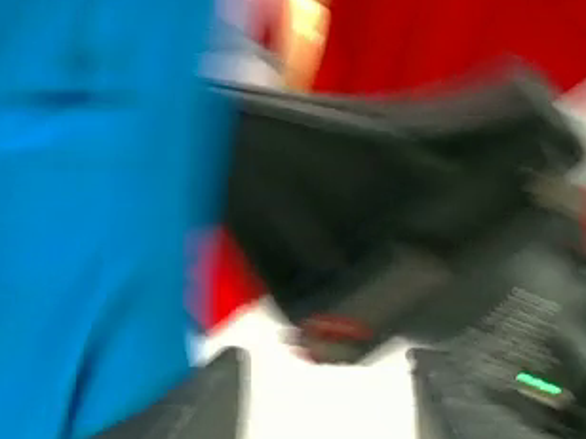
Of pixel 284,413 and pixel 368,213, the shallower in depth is pixel 368,213.
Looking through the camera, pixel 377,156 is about 205 millimetres away.
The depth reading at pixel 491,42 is 641 millimetres.
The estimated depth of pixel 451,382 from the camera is 116 millimetres.
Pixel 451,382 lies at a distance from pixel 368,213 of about 98 millimetres.
